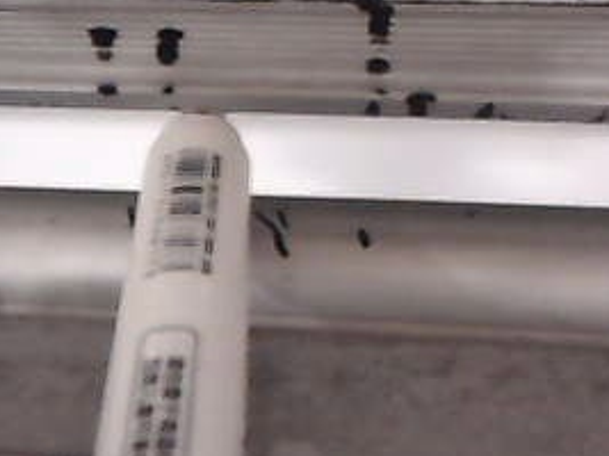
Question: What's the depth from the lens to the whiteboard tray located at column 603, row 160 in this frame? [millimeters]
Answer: It's about 143 mm away.

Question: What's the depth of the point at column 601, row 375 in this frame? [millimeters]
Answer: It's about 138 mm away.

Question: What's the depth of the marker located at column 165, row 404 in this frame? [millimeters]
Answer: It's about 100 mm away.

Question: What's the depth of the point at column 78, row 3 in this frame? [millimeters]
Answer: It's about 137 mm away.

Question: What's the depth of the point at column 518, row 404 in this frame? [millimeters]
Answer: It's about 135 mm away.

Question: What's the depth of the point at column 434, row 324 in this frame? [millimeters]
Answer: It's about 144 mm away.

